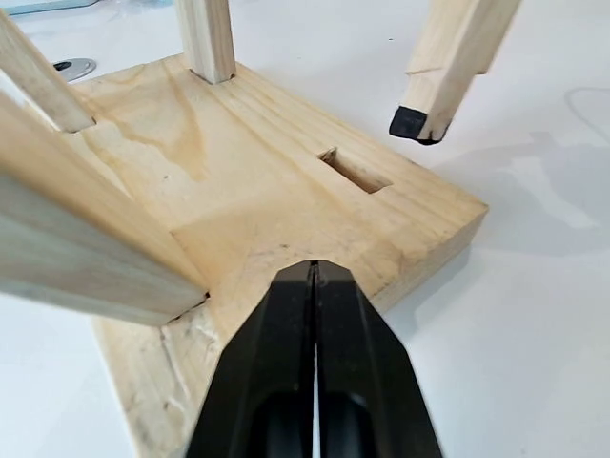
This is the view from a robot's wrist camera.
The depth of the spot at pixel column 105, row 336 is 10 centimetres.
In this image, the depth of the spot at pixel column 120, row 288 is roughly 8 centimetres.
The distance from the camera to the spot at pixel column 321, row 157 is 15 centimetres.
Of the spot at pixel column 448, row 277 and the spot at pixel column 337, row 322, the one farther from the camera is the spot at pixel column 448, row 277.
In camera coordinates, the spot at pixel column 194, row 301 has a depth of 10 centimetres.
